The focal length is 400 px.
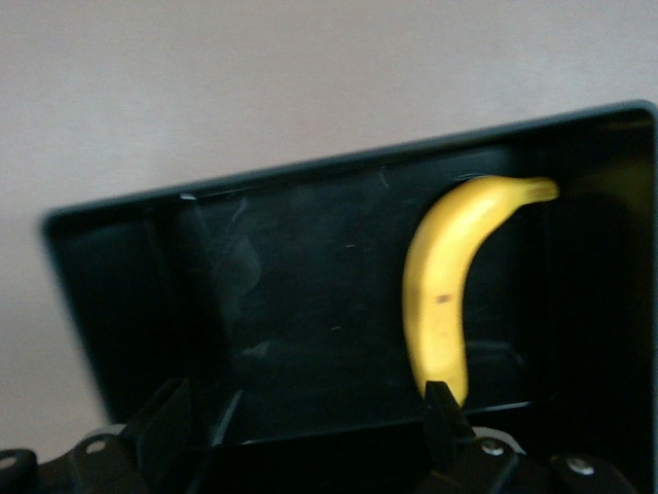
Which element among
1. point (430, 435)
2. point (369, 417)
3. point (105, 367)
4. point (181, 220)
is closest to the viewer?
point (430, 435)

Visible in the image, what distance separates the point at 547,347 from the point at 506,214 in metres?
0.125

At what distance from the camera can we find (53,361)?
33.7 centimetres

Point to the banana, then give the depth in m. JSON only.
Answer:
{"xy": [442, 298], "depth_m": 0.269}

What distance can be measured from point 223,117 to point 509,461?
0.270 metres

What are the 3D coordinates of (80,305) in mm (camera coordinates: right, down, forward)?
(-147, 31, 231)

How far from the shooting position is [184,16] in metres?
0.273

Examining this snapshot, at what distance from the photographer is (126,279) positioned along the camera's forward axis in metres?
0.276

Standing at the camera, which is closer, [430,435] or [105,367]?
[430,435]

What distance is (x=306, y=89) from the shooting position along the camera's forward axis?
28.1 cm

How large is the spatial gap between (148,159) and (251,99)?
0.293 ft

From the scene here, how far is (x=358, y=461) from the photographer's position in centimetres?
31.0

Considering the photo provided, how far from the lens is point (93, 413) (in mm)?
347

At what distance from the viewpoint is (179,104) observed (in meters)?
0.286

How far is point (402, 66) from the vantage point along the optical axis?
0.276 meters

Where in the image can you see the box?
(360, 166)

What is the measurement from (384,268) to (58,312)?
0.270 m

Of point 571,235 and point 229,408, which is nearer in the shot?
point 571,235

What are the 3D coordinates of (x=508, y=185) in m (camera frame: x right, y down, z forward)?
(0.116, -0.043, 0.261)
